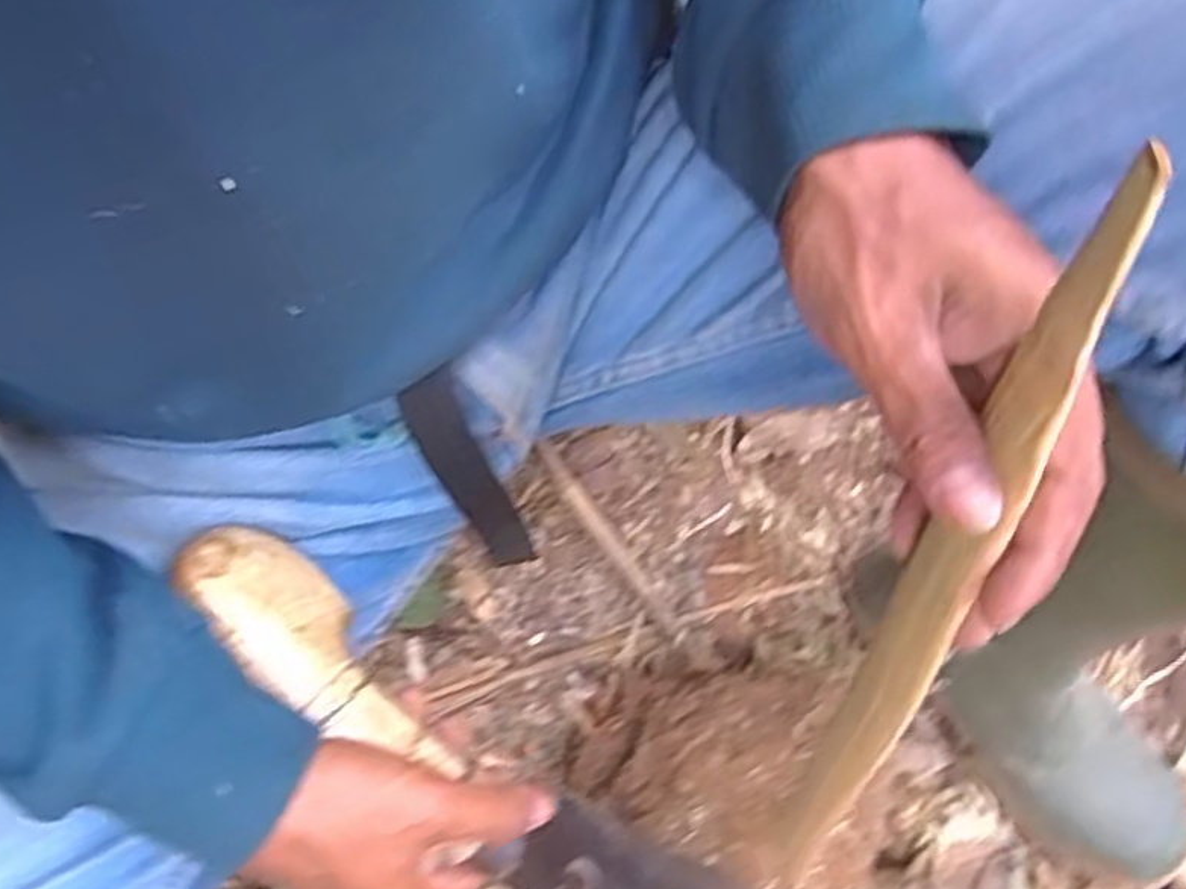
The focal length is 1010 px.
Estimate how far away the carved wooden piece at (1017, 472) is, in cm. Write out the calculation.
Edge pixels: (1159, 146), (792, 884)
Real span ~ 26.2 cm
Span in the image = sqrt((1159 - 792)**2 + (884 - 146)**2) = 824 px
Depth = focal length * real span / span in the image = 1010 * 26.2 / 824 = 32.1 cm
